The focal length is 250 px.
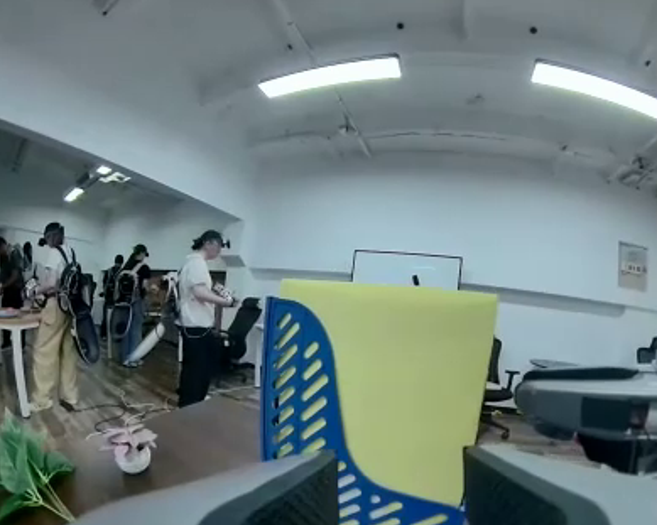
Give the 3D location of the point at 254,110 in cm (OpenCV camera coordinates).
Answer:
(-97.3, -189.7, 316.9)

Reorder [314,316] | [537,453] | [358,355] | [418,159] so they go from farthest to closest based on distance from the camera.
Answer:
1. [418,159]
2. [537,453]
3. [314,316]
4. [358,355]

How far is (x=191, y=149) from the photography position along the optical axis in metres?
2.902

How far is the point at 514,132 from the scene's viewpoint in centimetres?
215.0

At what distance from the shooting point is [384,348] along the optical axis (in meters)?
0.219

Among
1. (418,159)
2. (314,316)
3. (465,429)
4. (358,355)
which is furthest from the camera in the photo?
(418,159)

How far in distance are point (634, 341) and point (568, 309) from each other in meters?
1.012

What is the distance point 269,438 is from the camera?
27.4 centimetres

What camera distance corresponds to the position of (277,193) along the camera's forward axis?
12.089 feet

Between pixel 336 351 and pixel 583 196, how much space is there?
11.464ft

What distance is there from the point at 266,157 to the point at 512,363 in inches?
168.65

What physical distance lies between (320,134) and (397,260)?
5.978 feet

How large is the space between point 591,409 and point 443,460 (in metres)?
0.137

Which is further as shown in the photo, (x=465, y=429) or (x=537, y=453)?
(x=537, y=453)

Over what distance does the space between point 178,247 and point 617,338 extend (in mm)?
6503

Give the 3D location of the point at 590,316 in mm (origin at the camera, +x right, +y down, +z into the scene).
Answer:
(2819, 443, 1822)

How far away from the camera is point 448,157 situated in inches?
110.49

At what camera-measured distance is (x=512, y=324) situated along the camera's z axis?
220.1 centimetres

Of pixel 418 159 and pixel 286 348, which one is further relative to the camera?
pixel 418 159

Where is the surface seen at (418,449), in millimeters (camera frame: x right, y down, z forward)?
(74, 167, 178)

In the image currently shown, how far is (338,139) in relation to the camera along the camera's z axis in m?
3.147

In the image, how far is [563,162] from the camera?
2.221 meters

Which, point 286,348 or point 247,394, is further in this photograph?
point 247,394
